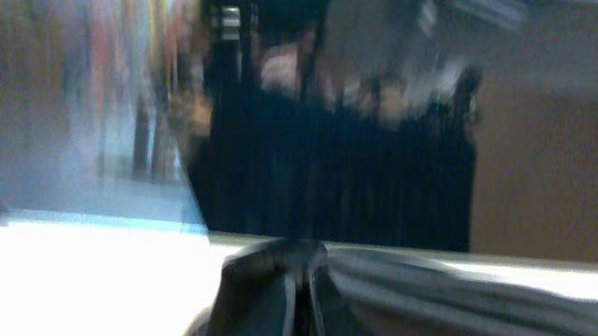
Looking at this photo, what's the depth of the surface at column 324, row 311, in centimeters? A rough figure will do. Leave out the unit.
6
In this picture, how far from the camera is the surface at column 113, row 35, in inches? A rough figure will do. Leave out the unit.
15
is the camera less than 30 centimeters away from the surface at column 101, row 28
No.
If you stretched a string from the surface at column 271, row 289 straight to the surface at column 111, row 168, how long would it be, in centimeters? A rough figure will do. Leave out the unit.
45
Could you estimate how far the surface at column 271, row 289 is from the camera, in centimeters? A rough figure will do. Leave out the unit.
7
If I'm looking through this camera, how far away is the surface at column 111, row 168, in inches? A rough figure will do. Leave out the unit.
17
